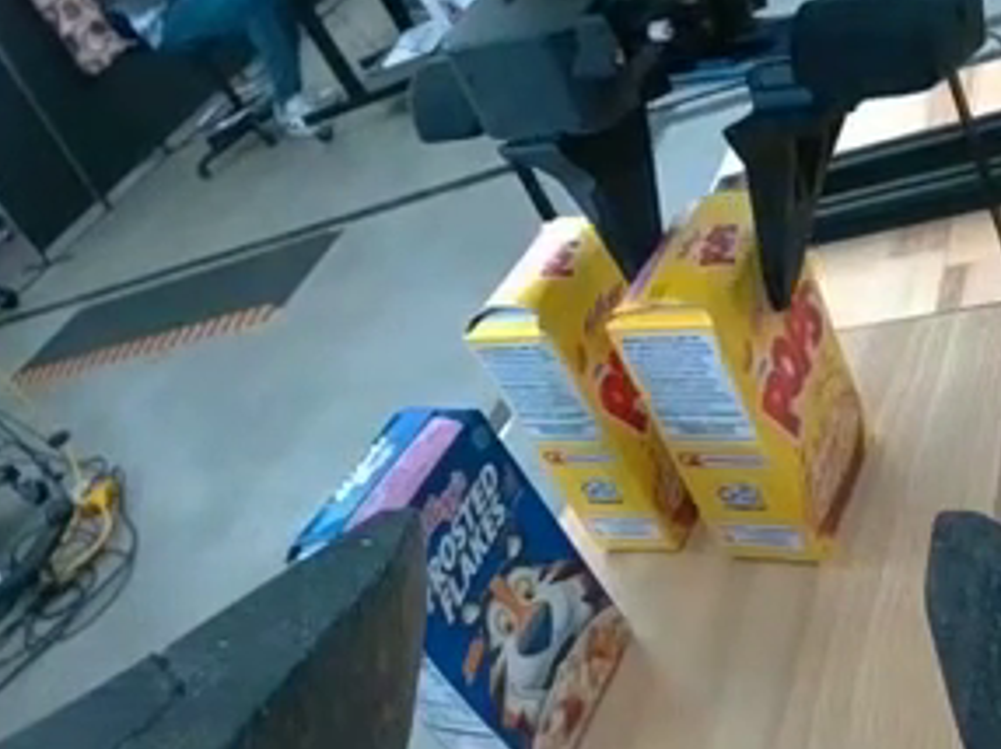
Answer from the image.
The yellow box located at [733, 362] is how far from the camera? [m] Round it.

Estimated at 0.38 meters.

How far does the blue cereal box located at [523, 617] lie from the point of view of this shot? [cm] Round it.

Maybe 39 centimeters.

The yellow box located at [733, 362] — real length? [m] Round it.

It measures roughly 0.13 meters.

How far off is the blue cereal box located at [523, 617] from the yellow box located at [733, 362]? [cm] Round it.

It's about 11 centimeters.

